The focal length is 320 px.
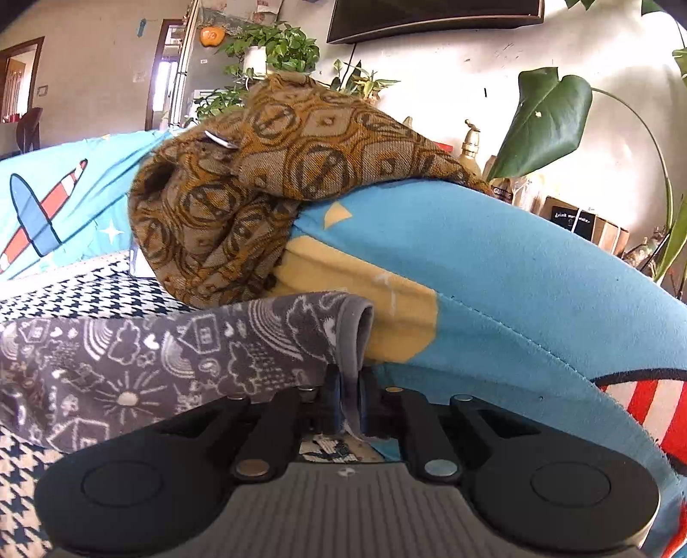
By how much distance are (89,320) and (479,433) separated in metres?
0.31

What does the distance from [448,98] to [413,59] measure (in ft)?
0.71

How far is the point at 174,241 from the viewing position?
21.6cm

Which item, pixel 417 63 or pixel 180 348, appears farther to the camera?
pixel 417 63

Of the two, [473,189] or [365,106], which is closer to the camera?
[473,189]

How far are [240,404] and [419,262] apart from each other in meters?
0.10

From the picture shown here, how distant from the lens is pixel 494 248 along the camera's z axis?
129 millimetres

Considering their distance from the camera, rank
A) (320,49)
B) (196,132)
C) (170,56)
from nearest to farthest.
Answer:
(196,132) → (320,49) → (170,56)

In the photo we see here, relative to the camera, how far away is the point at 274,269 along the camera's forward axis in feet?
0.77

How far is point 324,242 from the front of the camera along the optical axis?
0.620 ft

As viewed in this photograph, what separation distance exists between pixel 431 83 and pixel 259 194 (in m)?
0.78

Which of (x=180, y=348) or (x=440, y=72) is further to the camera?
(x=440, y=72)

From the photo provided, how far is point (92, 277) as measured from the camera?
0.31 meters

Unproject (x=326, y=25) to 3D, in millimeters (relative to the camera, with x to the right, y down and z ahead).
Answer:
(-86, -1244, 1066)

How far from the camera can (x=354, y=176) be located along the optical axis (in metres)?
0.16

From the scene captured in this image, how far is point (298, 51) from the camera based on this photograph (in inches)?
42.29

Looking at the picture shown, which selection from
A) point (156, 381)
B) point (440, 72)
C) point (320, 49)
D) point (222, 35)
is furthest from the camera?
point (222, 35)

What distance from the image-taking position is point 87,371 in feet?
0.60

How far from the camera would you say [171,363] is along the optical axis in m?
0.21

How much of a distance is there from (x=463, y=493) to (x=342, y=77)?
1.34m

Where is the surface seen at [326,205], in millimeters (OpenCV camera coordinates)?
(-12, -55, 186)

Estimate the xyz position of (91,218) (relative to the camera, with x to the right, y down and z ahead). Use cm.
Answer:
(-32.9, -10.4, 30.8)

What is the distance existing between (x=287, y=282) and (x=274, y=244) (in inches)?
1.23
